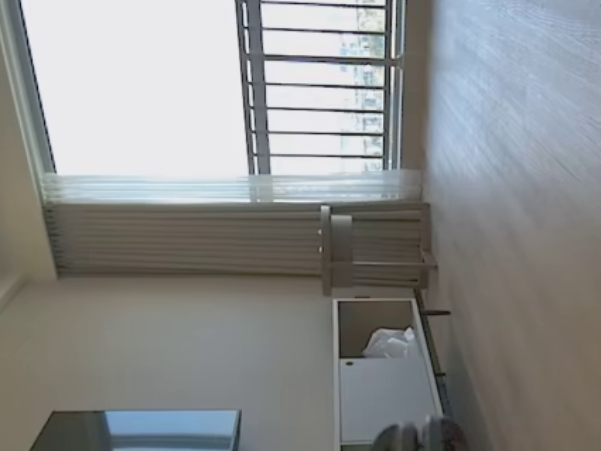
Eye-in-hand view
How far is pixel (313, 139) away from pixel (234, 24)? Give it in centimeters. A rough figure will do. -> 65 cm
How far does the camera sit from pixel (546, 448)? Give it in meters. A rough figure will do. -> 1.55 m
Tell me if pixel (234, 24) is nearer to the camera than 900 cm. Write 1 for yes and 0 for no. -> 1
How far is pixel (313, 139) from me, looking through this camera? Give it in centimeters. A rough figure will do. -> 375 cm
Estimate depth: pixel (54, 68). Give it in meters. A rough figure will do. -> 3.71 m
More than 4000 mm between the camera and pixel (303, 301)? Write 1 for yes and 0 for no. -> 0
